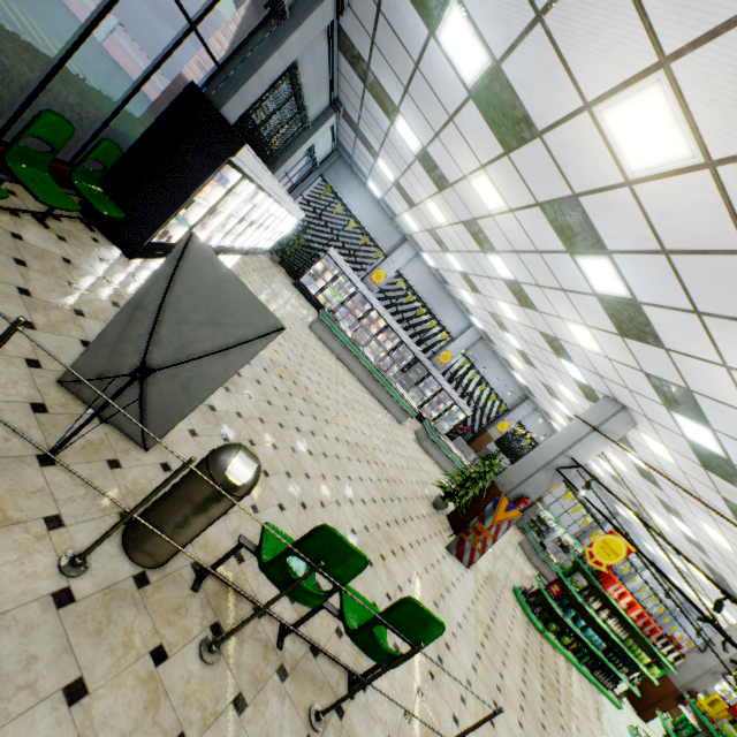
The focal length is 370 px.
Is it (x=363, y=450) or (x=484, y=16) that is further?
(x=363, y=450)

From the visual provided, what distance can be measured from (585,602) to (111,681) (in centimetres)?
1098

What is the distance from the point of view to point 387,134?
880 centimetres

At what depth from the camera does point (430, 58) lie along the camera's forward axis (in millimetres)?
5156

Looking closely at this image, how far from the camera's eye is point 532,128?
442cm

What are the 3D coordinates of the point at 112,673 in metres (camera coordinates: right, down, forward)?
(-1.33, 1.58, 1.91)

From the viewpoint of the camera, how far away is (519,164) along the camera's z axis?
5160mm

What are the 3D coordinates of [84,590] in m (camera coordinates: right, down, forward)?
(-1.59, 1.24, 2.06)

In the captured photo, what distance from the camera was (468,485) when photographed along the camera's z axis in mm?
8875

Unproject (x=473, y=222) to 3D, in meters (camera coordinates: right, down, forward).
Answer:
(2.35, -3.24, 8.20)

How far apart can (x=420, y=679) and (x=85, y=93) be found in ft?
27.2

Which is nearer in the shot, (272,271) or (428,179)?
(428,179)

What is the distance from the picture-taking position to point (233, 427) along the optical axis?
14.4 feet

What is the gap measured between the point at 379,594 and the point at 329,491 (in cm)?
146

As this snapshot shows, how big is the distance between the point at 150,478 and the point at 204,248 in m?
1.87

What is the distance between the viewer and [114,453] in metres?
2.83

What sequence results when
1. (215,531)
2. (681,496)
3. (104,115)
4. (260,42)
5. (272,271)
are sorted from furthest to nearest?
(272,271) > (681,496) > (260,42) > (104,115) > (215,531)

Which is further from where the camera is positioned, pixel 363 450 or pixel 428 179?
pixel 428 179

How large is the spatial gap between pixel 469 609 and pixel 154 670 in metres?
5.92

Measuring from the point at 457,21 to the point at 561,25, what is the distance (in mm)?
1552

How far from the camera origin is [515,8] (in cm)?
346

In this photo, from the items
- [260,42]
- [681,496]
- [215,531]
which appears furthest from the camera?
[681,496]

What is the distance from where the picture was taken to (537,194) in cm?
533
